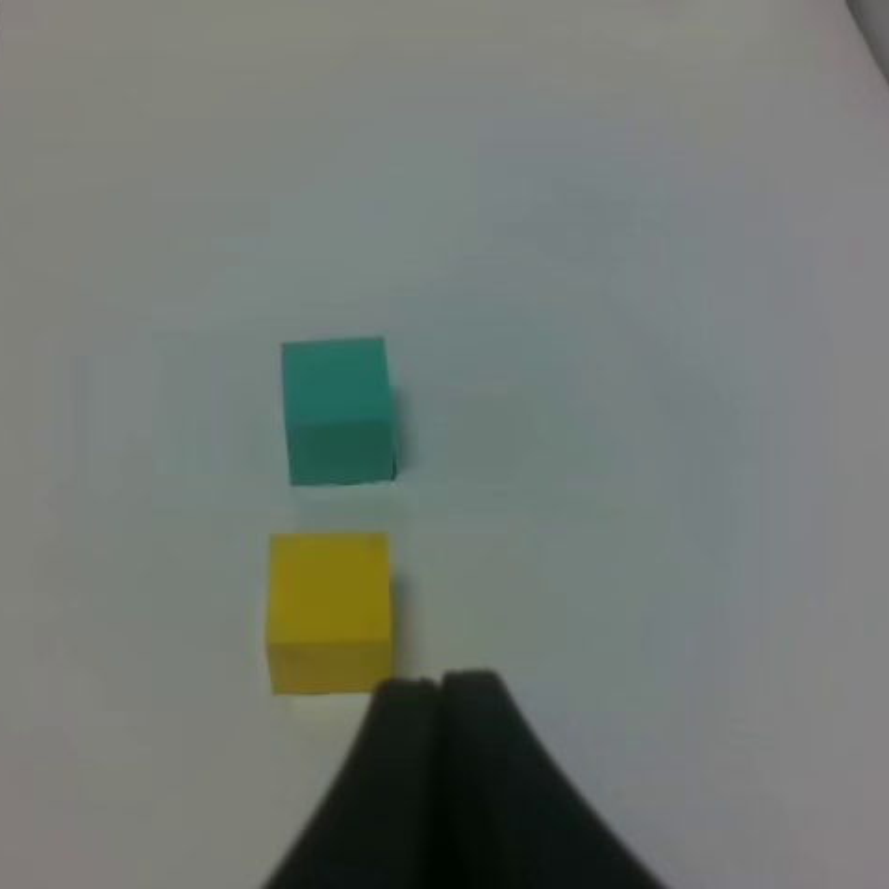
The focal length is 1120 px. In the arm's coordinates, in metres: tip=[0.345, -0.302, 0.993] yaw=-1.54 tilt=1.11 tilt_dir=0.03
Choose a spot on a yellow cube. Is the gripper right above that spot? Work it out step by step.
Yellow cube: at (328, 619)
Where the gripper would land: below the image
Offset right in the image ≈ -0.014 m
Offset up in the image ≈ 0.138 m
Image right, in the arm's axes = (cos(yaw), sin(yaw)) = (cos(-1.54), sin(-1.54)) = (0.031, -1.000)
Image up, in the arm's axes = (-sin(yaw), cos(yaw)) = (1.000, 0.031)
Move = offset right * image right + offset up * image up = -0.014 * (0.031, -1.000) + 0.138 * (1.000, 0.031) = (0.138, 0.018) m
Goal = tip + move = (0.345, -0.302) + (0.138, 0.018) = (0.483, -0.284) m
Length of the move = sqrt(0.138^2 + 0.018^2) = 0.139 m
Lined up (within 0.02 m)? 0.139 >= 0.02, so no
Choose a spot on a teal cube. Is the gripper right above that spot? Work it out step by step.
Teal cube: at (338, 397)
Where the gripper would land: below the image
Offset right in the image ≈ -0.012 m
Offset up in the image ≈ 0.231 m
Image right, in the arm's axes = (cos(yaw), sin(yaw)) = (cos(-1.54), sin(-1.54)) = (0.031, -1.000)
Image up, in the arm's axes = (-sin(yaw), cos(yaw)) = (1.000, 0.031)
Move = offset right * image right + offset up * image up = -0.012 * (0.031, -1.000) + 0.231 * (1.000, 0.031) = (0.231, 0.019) m
Goal = tip + move = (0.345, -0.302) + (0.231, 0.019) = (0.576, -0.283) m
Length of the move = sqrt(0.231^2 + 0.019^2) = 0.232 m
Lined up (within 0.02 m)? 0.232 >= 0.02, so no
